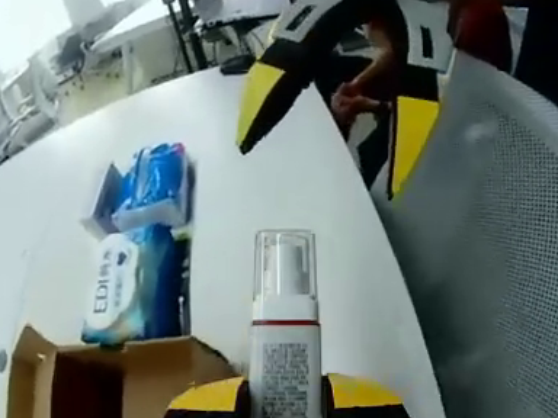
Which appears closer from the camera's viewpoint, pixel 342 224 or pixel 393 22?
pixel 393 22

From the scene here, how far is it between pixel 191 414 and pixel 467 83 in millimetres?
317

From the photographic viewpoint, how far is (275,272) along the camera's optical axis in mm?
123

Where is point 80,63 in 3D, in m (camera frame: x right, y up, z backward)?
(-2.794, 2.190, -3.383)

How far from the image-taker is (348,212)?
0.37 metres

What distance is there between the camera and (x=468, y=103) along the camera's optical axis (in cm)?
23.7

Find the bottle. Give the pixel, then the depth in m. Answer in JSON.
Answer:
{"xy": [284, 373], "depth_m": 0.099}

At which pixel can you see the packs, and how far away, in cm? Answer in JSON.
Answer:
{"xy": [137, 250], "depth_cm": 29.6}

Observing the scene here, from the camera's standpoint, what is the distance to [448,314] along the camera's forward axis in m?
0.26

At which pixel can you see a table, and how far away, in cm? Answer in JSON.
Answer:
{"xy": [279, 185], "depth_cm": 42.0}

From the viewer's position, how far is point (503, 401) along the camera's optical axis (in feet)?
0.55

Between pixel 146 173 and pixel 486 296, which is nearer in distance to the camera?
pixel 486 296

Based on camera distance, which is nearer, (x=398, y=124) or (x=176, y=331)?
(x=398, y=124)

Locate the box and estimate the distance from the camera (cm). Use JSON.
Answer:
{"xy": [69, 417], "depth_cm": 18.4}

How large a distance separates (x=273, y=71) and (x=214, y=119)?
441mm

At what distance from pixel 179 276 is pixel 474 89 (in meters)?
0.37

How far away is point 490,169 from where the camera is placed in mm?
222

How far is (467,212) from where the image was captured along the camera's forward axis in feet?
0.82

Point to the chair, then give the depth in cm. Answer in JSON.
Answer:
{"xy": [539, 272], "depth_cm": 17.0}

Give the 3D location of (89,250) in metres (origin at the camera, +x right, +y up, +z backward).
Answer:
(-0.290, -0.056, -0.404)

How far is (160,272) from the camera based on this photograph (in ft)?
1.03

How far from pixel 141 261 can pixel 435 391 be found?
319mm
